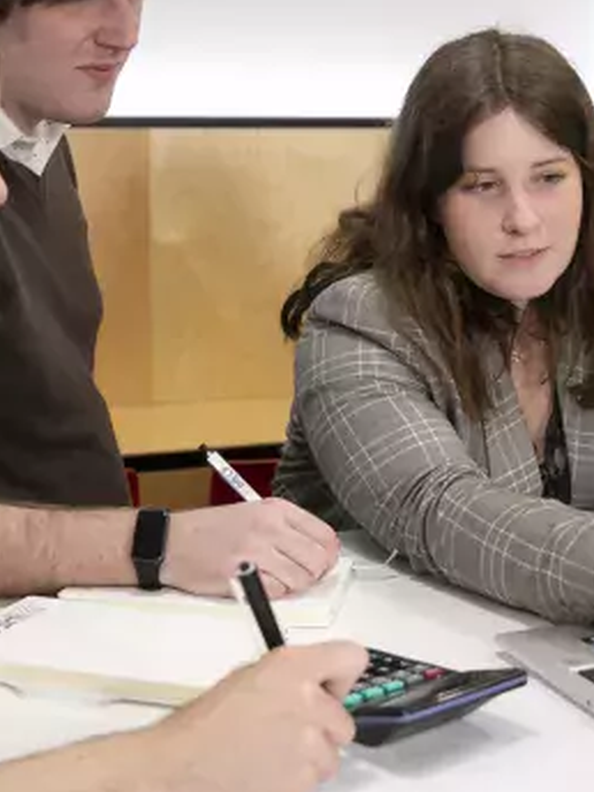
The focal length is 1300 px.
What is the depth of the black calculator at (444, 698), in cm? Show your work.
Edge pixels: (368, 659), (527, 680)
True span ≈ 10.8 cm
Apparent span = √((527 - 368)² + (680 - 659)²) = 160 px
Depth = focal length · true span / apparent span = 1300 · 10.8 / 160 = 87.8 cm
